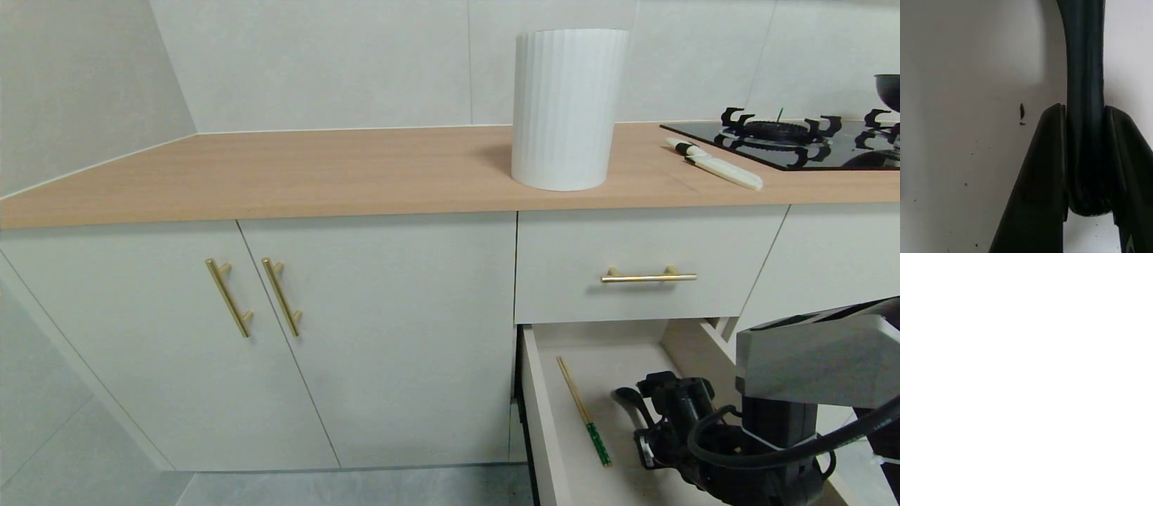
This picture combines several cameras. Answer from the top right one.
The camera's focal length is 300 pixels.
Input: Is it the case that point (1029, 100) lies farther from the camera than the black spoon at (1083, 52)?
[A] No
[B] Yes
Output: [B]
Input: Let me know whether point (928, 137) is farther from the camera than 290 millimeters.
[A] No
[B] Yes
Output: [A]
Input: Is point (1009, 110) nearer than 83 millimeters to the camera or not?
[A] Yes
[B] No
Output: [B]
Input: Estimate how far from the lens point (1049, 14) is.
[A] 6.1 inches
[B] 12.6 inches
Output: [A]
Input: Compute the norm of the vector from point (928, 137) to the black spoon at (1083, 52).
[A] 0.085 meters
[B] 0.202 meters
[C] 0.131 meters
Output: [A]
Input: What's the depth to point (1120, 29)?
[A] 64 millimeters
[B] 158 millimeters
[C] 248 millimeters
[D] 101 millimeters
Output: [B]
